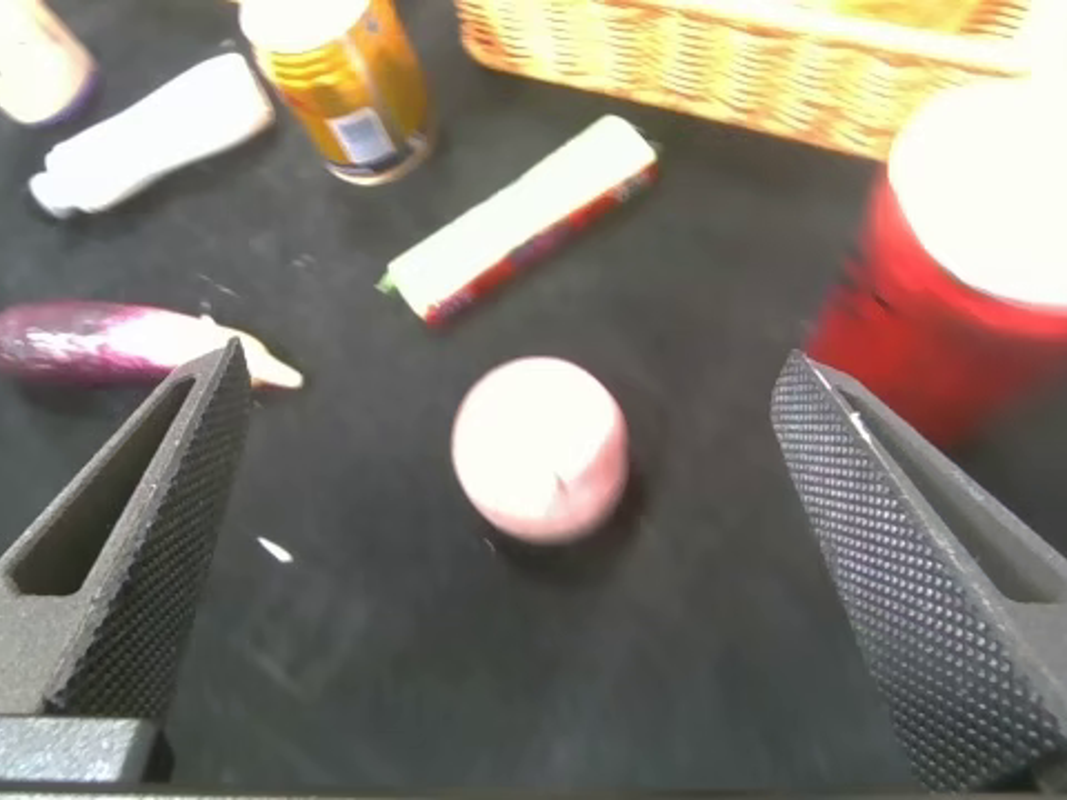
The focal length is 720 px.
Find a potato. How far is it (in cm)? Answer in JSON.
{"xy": [543, 452], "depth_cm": 26.6}
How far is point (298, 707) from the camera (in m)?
0.302
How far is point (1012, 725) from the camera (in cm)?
6.9
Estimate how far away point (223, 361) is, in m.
0.120
